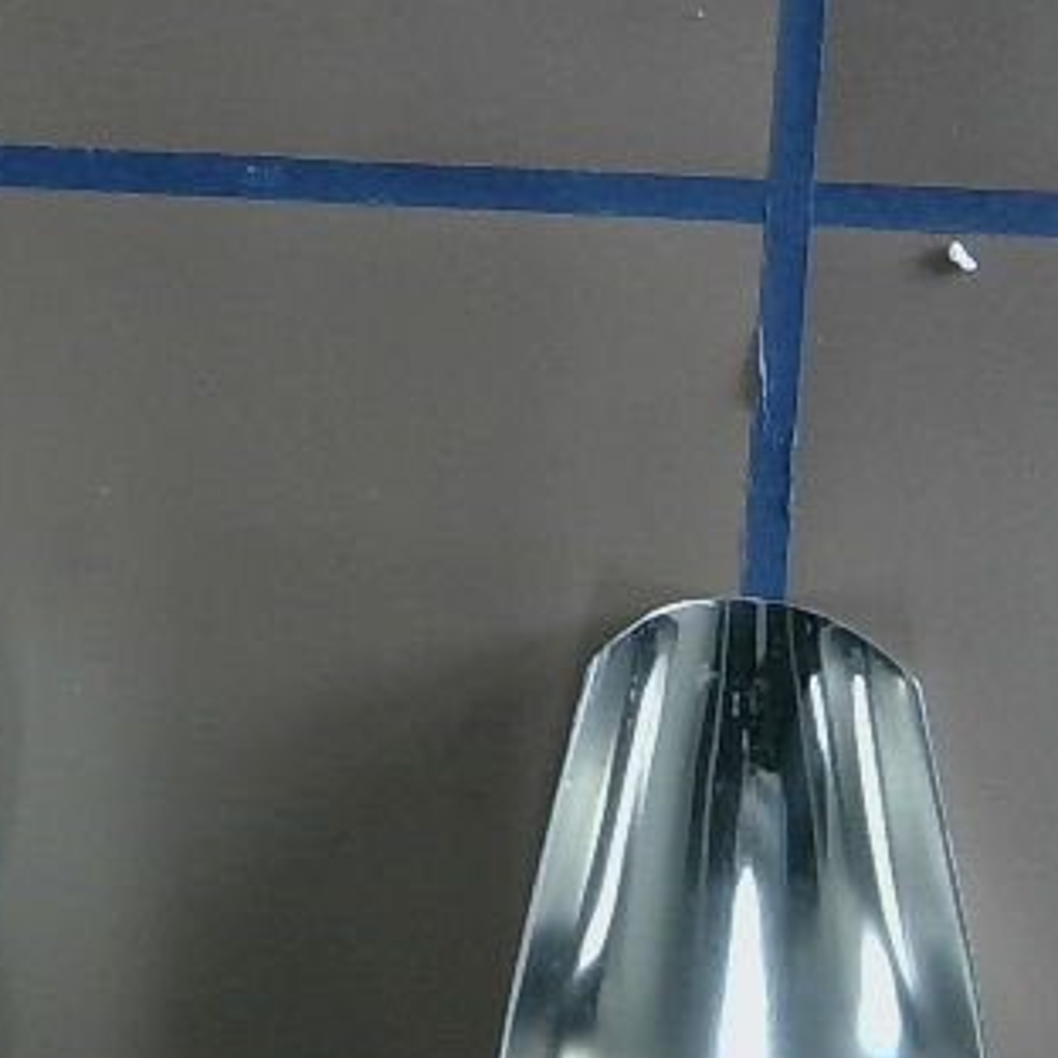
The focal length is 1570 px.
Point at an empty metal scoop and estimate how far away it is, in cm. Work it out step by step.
Pixel: (744, 964)
Endpoints: (523, 932), (964, 932)
Size in pixels = 964 − 523 = 441 px
Real size ≈ 9.3 cm
Depth = focal length × real size / size in pixels = 1570 × 9.3 / 441 = 33.1 cm
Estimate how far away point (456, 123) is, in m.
0.36
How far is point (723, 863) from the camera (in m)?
0.33
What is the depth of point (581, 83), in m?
0.36
